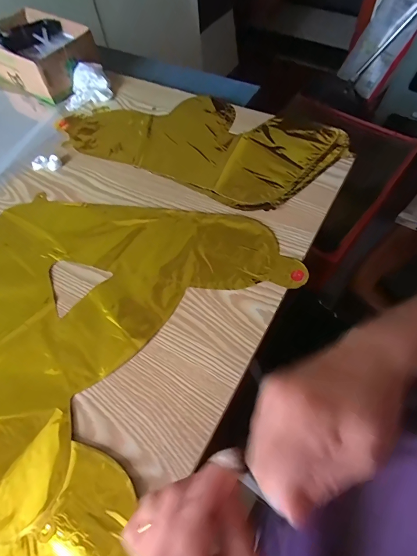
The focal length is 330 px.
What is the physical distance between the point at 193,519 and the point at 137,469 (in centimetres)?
10.7

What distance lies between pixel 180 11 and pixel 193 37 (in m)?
0.108

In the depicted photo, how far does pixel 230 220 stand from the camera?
42.1 cm

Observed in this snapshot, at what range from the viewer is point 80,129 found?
1.779 ft

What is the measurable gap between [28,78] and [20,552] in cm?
65.4

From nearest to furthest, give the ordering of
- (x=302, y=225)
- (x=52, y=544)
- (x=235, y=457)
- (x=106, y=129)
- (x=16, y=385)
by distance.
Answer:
(x=235, y=457)
(x=52, y=544)
(x=16, y=385)
(x=302, y=225)
(x=106, y=129)

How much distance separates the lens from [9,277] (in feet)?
1.328

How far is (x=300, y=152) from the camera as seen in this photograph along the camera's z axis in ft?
1.577

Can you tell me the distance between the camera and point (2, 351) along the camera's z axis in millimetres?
355

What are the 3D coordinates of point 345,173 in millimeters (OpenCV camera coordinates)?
(186, -142, 452)

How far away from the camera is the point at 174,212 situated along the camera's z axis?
1.431 ft

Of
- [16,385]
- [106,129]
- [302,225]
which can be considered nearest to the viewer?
[16,385]

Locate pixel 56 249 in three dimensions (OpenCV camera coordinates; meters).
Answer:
(-0.192, -0.036, 0.421)

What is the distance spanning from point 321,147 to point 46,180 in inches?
16.02

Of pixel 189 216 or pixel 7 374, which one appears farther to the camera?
pixel 189 216

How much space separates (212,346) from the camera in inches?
13.36

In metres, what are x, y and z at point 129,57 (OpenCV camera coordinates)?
(-0.166, -0.463, 0.699)

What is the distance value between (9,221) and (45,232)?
0.062 m

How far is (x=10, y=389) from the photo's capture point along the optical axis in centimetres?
33.2

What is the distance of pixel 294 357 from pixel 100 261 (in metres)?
0.356

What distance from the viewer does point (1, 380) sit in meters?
0.337

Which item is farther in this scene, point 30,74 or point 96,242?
point 30,74

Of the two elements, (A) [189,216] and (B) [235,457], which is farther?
(A) [189,216]
